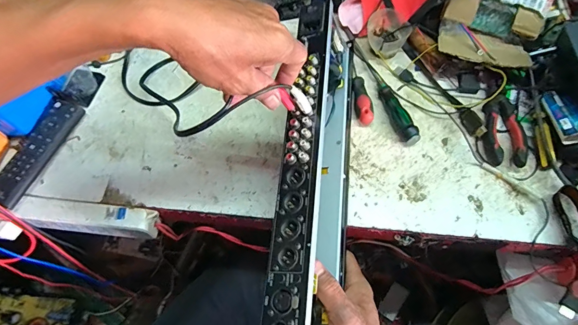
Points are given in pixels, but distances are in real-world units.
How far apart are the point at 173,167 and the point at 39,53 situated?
258 mm

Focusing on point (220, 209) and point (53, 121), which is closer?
point (220, 209)

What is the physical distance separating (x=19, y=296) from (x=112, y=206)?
407 mm

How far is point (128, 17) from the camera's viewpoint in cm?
24.8

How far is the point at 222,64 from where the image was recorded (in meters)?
0.284

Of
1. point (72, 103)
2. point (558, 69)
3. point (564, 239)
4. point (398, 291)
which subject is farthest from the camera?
point (398, 291)

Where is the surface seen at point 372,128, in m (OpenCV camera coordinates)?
(0.119, -0.048, 0.504)

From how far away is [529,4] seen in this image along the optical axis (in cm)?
48.2

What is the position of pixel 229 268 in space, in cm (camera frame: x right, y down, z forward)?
(-10.5, 19.2, 63.9)

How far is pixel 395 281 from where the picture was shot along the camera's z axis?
2.649 ft

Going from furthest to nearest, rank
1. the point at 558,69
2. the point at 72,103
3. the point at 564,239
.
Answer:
the point at 72,103, the point at 558,69, the point at 564,239

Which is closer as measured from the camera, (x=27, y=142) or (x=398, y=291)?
(x=27, y=142)

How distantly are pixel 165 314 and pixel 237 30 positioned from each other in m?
0.514

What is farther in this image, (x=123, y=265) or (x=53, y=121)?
(x=123, y=265)

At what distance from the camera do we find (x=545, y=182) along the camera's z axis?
0.450 metres

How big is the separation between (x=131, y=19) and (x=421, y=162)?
1.235ft

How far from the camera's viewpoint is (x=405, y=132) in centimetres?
47.4

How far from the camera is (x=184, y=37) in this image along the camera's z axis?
10.34 inches

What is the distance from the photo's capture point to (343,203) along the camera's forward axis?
1.416ft

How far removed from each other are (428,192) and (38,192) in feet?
1.677

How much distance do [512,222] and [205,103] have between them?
0.443 meters

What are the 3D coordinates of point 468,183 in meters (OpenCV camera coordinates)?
(0.237, 0.028, 0.458)

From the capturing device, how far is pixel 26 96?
515 millimetres
